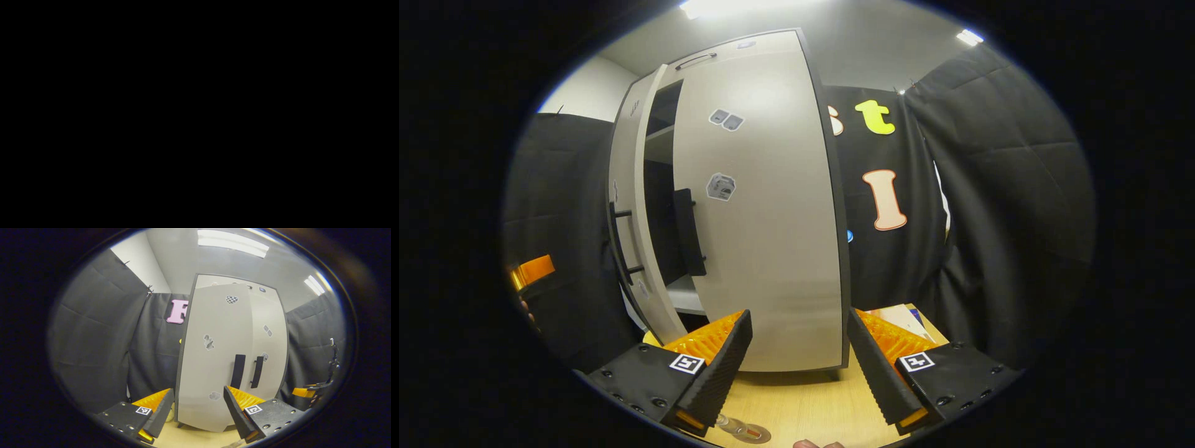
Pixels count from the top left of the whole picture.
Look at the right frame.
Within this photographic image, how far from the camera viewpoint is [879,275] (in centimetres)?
82.1

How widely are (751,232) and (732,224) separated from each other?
34mm

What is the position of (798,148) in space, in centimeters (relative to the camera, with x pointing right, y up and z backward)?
(0.0, 13.8, -27.6)

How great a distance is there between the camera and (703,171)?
0.285 m

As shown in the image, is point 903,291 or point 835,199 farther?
point 903,291

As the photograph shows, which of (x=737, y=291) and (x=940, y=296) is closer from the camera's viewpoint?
(x=737, y=291)

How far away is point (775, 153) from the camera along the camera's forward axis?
0.279 m

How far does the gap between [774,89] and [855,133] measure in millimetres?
707

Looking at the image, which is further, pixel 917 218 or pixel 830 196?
pixel 917 218

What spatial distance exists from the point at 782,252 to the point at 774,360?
29.8 centimetres

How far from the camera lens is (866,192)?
825 millimetres

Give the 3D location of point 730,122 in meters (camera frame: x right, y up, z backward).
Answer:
(-0.113, 0.200, -0.271)

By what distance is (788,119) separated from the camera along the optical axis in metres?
0.267

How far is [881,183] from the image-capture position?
2.717 ft

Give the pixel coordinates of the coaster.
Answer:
(753, 433)

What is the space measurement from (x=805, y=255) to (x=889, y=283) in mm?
710

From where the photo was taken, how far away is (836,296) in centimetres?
31.8

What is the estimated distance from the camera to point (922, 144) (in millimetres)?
803
